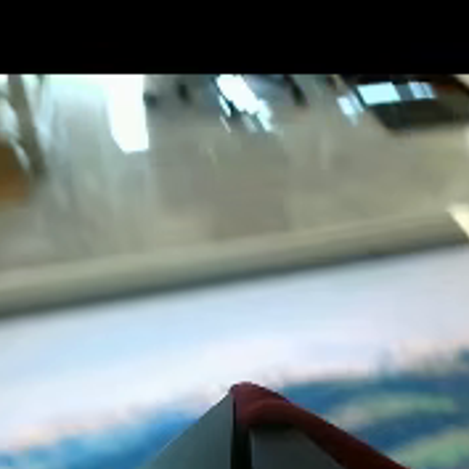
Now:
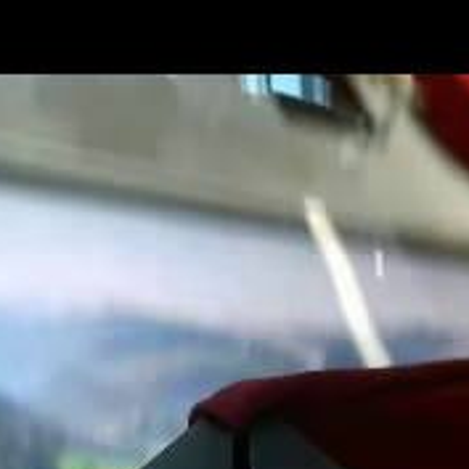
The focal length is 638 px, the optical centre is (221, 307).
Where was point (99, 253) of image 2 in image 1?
[227, 343]
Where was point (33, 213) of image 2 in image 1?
[159, 327]
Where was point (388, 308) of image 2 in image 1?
out of view
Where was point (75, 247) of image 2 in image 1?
[204, 346]
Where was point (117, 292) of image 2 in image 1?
[253, 375]
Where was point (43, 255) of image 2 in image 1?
[178, 363]
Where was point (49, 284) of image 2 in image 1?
[189, 388]
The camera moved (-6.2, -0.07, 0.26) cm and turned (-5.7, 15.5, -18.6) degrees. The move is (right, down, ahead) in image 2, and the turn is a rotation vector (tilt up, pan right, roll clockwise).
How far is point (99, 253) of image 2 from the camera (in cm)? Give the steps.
Same point in image 1: (227, 343)
Lens distortion: small
With the camera's turn undone = (227, 343) rotated by (5.7, -15.5, 18.6) degrees = (52, 252)
Disparity in x = 52 - 99 = -47 px
Pixels from centre = 52 - 221 = -169 px
Depth = (focal length * move right - pixels from centre * move ahead) / disparity = (638 * (-6.2) - (-169) * 0.26) / (-47) = (-3955.6 - (-43.94)) / (-47) = -3911.66 / (-47) = 83.2 cm
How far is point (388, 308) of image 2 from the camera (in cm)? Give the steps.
Same point in image 1: out of view, so can't triangulate
Depth: about 93.2 cm
